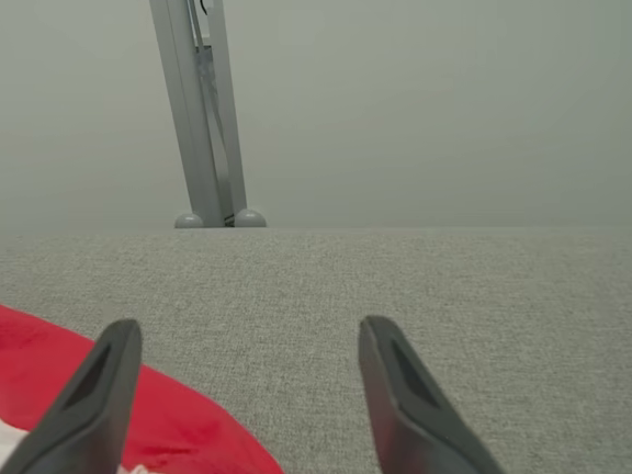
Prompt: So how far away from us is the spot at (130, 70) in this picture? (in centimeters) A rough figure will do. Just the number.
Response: 59

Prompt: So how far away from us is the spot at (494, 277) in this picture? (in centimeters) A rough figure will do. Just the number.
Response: 29

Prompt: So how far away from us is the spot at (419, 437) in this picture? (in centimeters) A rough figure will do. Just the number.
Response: 8

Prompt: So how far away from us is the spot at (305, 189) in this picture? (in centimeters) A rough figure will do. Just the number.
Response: 65

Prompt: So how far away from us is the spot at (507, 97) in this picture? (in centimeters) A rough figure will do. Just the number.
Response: 57

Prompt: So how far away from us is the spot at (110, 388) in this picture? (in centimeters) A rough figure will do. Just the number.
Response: 8

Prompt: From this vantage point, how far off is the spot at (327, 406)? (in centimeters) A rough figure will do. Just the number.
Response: 20

